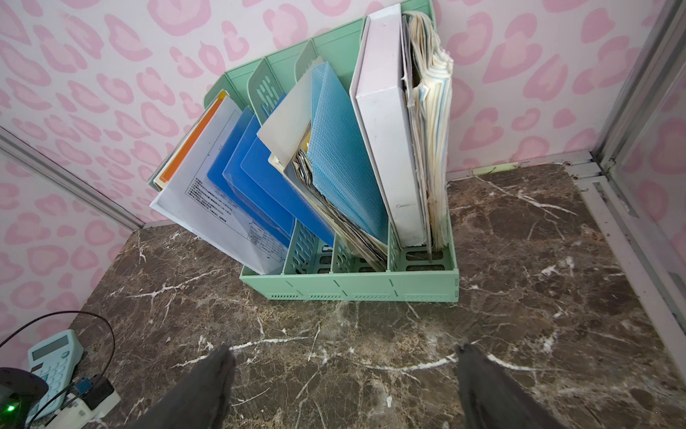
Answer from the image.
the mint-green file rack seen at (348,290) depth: 15 in
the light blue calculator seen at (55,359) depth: 21 in
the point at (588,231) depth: 14 in
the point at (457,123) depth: 17 in
